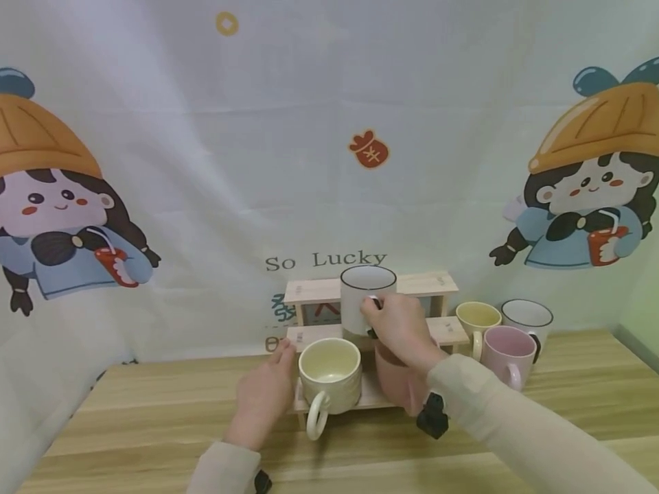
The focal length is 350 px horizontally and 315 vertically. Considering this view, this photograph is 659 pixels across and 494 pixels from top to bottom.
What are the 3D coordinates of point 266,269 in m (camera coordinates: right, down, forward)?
(-0.109, 0.044, 0.626)

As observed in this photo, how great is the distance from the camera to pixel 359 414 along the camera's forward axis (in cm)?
55.3

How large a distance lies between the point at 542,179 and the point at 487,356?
1.085 feet

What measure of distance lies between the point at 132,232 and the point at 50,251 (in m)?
0.135

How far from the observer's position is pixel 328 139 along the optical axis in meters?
0.515

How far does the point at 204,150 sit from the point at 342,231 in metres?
0.249

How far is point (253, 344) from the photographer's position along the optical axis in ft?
2.336

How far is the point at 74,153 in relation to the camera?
51.3 cm

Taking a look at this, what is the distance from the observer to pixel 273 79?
1.535 feet

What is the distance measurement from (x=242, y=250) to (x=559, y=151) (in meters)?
0.519

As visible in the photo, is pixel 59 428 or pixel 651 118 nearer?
pixel 651 118

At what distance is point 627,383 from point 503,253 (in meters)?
0.306

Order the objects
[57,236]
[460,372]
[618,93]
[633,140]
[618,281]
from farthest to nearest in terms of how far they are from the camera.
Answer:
[618,281] > [57,236] > [633,140] > [618,93] > [460,372]

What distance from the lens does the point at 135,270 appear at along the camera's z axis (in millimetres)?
614

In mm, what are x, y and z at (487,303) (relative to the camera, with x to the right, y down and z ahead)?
(299, 120, 657)

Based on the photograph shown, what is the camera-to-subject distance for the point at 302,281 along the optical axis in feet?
2.068

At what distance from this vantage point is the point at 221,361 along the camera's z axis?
28.40 inches

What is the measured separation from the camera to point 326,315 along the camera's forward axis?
2.286ft

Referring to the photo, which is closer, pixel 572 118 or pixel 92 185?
pixel 572 118

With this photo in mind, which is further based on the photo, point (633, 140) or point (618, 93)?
point (633, 140)

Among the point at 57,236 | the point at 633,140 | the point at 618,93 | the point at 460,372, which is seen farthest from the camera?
the point at 57,236

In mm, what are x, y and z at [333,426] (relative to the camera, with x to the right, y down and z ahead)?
(6, 308, 550)

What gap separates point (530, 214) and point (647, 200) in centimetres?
19.5
